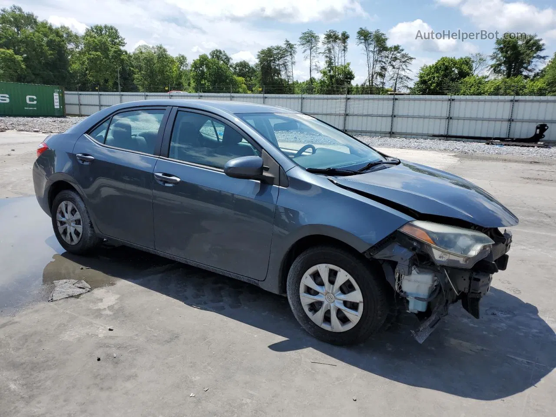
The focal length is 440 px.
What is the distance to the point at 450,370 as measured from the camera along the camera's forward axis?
2826 millimetres

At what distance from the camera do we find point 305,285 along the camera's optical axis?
10.0ft

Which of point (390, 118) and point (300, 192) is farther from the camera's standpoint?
point (390, 118)

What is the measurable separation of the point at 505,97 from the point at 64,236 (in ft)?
84.5

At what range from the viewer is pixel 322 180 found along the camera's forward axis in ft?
10.0

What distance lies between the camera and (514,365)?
9.53 feet

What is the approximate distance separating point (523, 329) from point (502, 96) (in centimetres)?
2498

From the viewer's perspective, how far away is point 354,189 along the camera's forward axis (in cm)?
297

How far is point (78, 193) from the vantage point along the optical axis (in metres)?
4.42

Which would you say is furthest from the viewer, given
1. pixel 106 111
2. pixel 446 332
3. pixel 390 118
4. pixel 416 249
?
pixel 390 118

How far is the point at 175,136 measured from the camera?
3783mm

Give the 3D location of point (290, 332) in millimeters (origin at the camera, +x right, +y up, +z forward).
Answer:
(92, -921, 3238)

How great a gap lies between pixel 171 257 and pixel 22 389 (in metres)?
1.54

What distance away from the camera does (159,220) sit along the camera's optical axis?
12.3 feet

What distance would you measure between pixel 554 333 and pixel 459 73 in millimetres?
56739

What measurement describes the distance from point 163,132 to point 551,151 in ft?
69.3

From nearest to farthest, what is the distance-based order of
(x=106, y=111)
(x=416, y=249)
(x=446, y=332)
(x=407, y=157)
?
(x=416, y=249) < (x=446, y=332) < (x=106, y=111) < (x=407, y=157)

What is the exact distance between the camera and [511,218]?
3062 mm

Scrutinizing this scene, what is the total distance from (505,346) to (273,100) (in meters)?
28.9

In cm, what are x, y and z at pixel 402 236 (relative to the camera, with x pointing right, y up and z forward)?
(77, -17, 271)

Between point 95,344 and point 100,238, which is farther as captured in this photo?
point 100,238

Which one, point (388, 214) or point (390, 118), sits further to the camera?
point (390, 118)

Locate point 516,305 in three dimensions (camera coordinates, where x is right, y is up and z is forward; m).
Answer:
(2.08, -0.85, 3.81)
